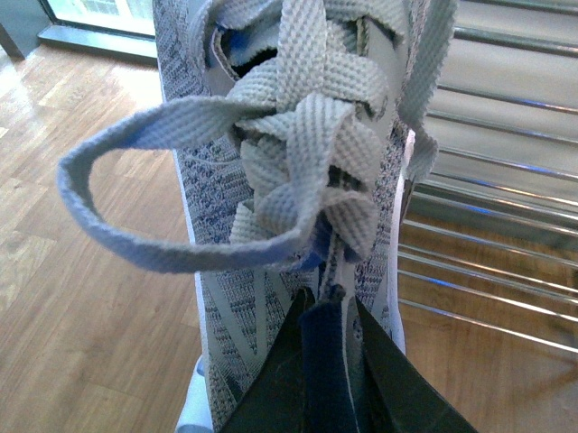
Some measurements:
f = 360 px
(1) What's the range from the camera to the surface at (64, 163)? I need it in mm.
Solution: 61
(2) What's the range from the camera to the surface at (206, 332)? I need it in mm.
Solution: 98
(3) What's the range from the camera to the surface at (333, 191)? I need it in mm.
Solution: 64
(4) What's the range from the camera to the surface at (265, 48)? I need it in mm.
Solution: 75
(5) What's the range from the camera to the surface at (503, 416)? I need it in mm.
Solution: 545
